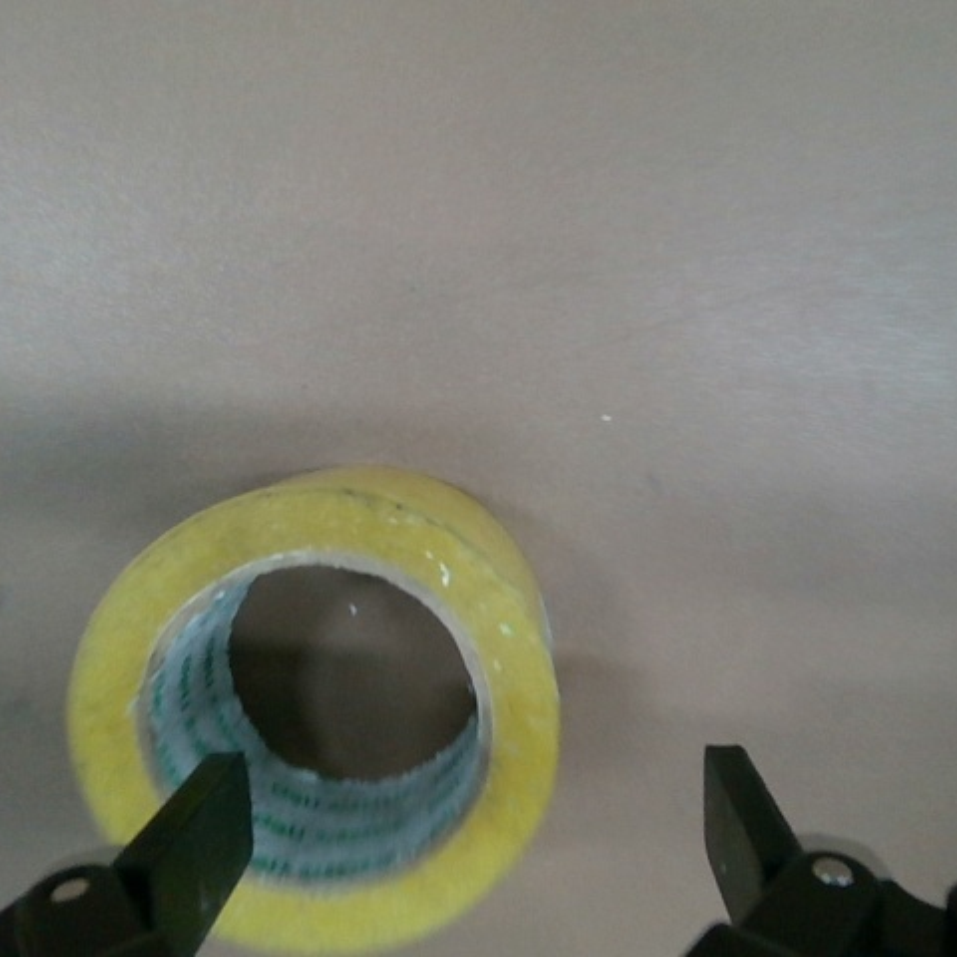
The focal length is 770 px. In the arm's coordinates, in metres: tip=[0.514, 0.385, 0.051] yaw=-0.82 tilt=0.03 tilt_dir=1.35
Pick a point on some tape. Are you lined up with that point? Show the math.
Tape: at (361, 866)
Spot straight below the gripper: (478, 762)
Offset right in the image ~ -0.027 m
Offset up in the image ~ -0.028 m
Image right, in the arm's axes = (cos(yaw), sin(yaw)) = (cos(-0.82), sin(-0.82)) = (0.682, -0.731)
Image up, in the arm's axes = (-sin(yaw), cos(yaw)) = (0.731, 0.682)
Move = offset right * image right + offset up * image up = -0.027 * (0.682, -0.731) + (-0.028) * (0.731, 0.682) = (-0.039, 0.001) m
New position = tip + move = (0.514, 0.385) + (-0.039, 0.001) = (0.475, 0.386) m
Distance to move = sqrt((-0.039)**2 + 0.001**2) = 0.039 m
Lined up (within 0.02 m)? 0.039 >= 0.02, so no
